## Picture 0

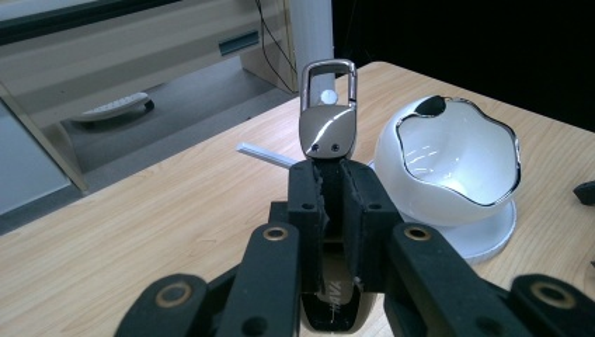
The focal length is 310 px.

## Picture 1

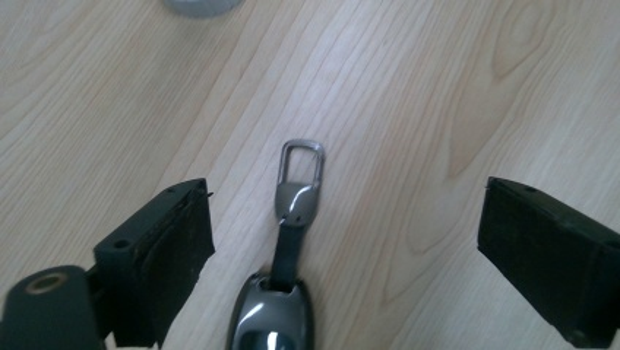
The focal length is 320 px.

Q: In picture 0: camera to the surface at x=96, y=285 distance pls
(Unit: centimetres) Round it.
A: 31 centimetres
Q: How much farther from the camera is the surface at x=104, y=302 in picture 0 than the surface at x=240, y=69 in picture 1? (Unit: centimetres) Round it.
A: 13 centimetres
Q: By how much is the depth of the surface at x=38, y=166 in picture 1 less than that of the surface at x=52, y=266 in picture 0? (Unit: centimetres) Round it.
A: 17 centimetres
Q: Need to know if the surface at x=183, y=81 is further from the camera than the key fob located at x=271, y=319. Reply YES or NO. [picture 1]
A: YES
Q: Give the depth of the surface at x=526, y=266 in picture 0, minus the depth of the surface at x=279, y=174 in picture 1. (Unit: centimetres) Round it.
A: 13 centimetres
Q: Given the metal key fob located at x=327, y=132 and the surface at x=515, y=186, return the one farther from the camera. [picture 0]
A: The surface at x=515, y=186
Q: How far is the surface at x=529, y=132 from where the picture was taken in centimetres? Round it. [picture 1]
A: 15 centimetres
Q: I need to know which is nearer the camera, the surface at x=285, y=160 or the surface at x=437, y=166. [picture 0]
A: The surface at x=285, y=160
